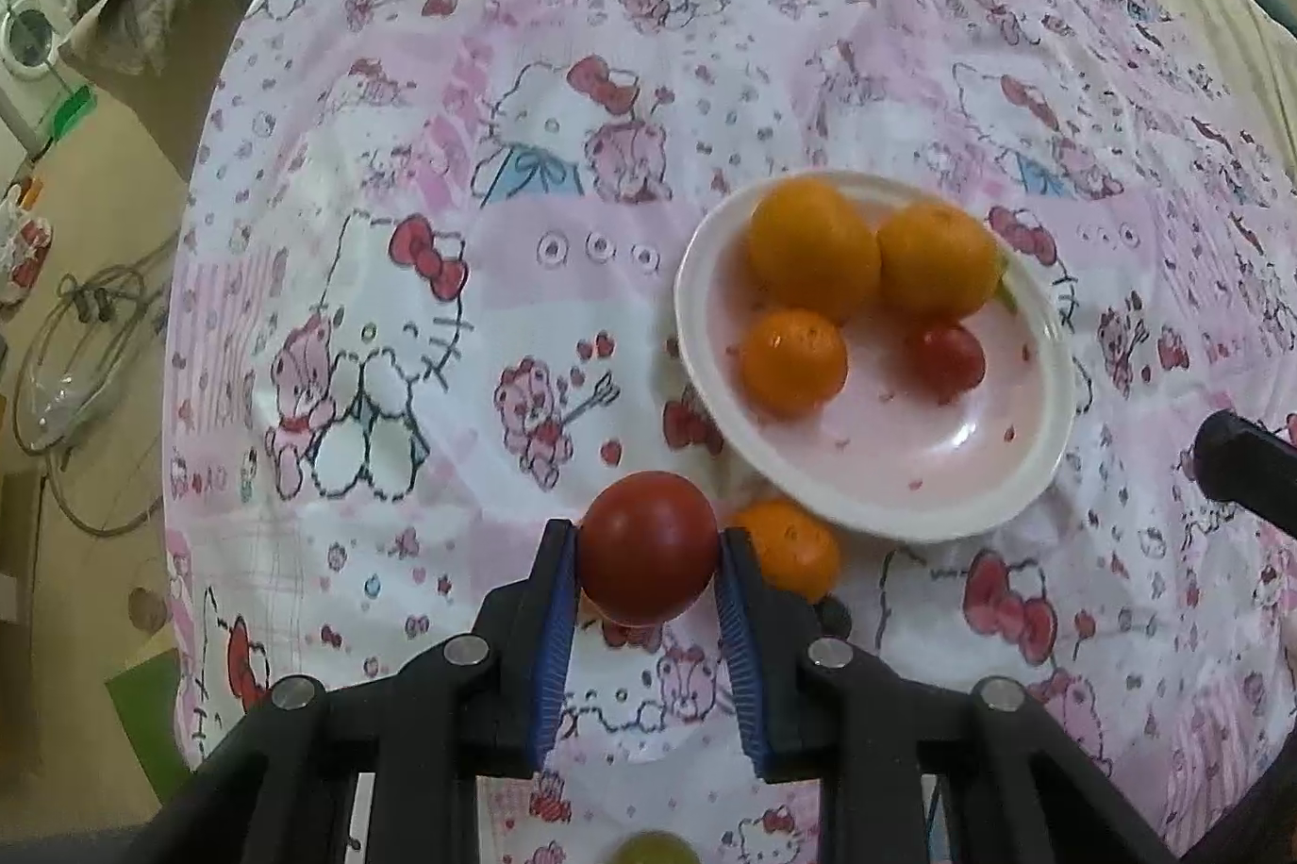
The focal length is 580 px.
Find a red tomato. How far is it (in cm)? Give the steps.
Position in the image: (649, 537)
Opposite edges: (587, 594), (707, 500)
Size in pixels = sqrt((707 - 587)**2 + (594 - 500)**2) = 152 px
True size ~ 3.0 cm
Depth = focal length * true size / size in pixels = 580 * 3.0 / 152 = 11.4 cm
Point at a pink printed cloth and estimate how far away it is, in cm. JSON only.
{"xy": [487, 107], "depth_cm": 30.1}
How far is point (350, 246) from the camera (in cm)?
24.2
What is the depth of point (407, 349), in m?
0.226
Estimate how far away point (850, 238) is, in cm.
23.1
